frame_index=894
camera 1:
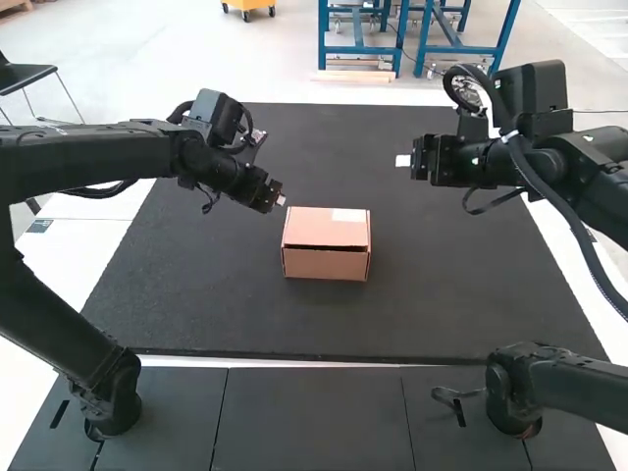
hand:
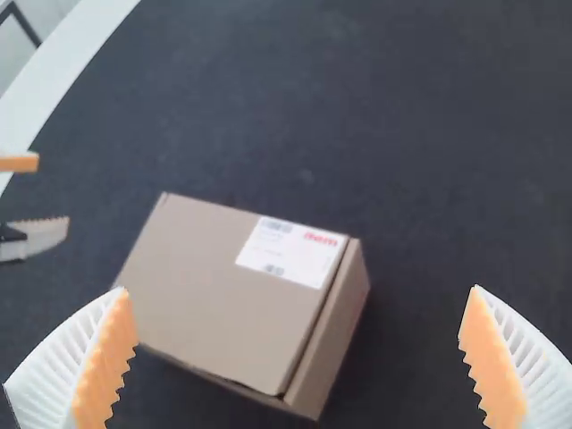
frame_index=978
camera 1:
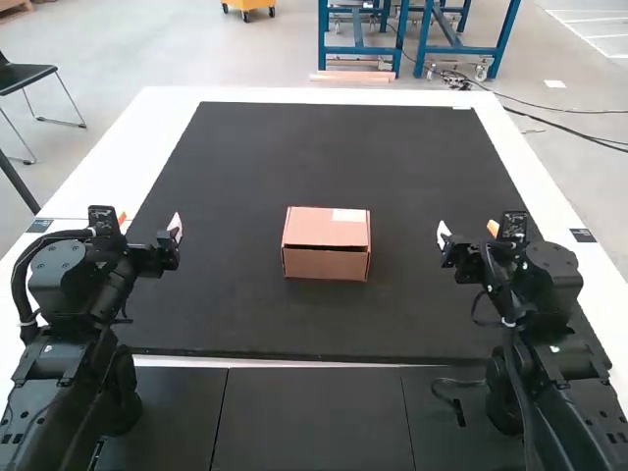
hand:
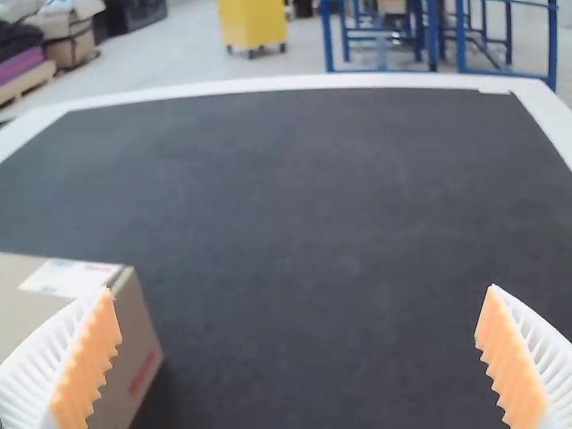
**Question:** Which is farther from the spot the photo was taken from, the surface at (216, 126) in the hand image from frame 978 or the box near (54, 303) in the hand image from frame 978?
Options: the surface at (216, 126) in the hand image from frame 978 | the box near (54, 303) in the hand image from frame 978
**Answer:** the surface at (216, 126) in the hand image from frame 978

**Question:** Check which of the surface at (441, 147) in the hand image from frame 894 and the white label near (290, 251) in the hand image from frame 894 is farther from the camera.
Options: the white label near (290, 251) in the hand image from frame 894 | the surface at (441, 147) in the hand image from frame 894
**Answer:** the surface at (441, 147) in the hand image from frame 894

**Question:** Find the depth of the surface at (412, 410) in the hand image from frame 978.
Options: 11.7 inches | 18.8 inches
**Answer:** 11.7 inches

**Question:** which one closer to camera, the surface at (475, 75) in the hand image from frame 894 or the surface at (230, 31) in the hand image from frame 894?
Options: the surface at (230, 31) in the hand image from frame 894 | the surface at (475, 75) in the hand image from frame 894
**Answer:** the surface at (475, 75) in the hand image from frame 894

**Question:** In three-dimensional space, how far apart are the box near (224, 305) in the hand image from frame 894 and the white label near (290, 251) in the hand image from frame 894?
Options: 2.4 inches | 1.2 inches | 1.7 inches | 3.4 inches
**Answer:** 2.4 inches

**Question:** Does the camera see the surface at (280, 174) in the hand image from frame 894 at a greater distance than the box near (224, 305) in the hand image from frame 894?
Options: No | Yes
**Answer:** Yes

